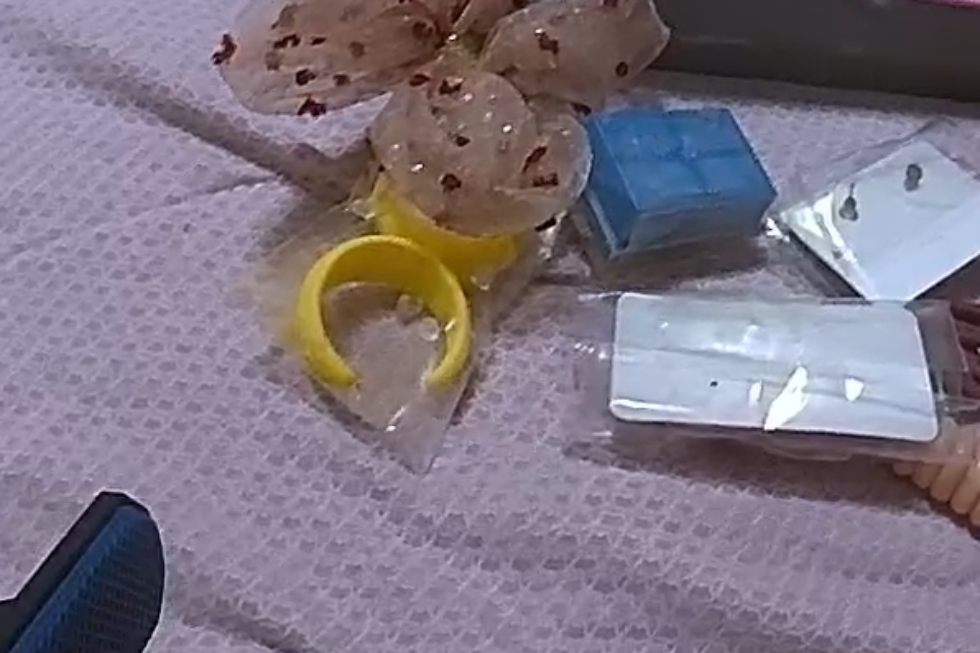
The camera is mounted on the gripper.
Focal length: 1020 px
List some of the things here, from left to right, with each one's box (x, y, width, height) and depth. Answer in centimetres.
clear plastic packet: [243, 184, 311, 288]; 22.1 cm
yellow ring: [289, 235, 183, 155]; 21.8 cm
yellow ring: [365, 176, 158, 109]; 22.4 cm
clear plastic packet: [580, 291, 393, 168]; 21.2 cm

